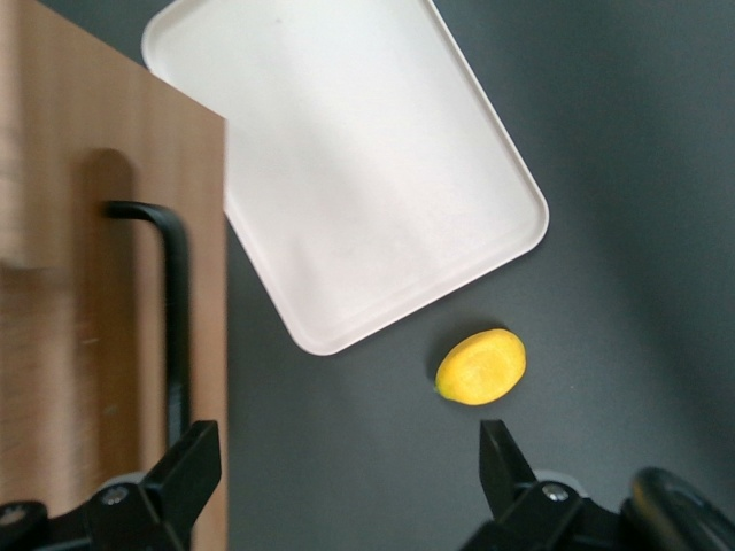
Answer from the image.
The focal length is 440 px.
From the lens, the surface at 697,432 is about 15.6 inches away.
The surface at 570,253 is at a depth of 15.9 inches.
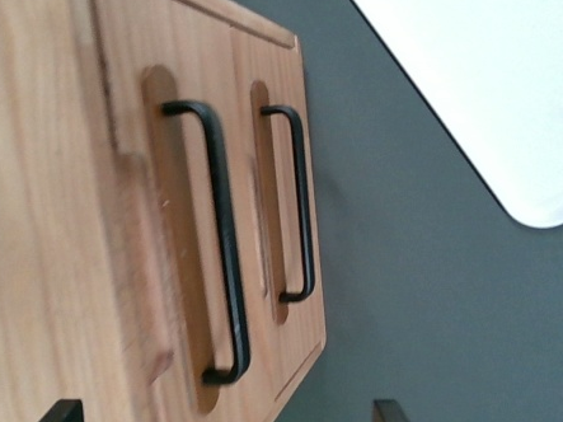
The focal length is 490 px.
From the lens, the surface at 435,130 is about 19.2 inches away.
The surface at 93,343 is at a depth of 9.3 inches.
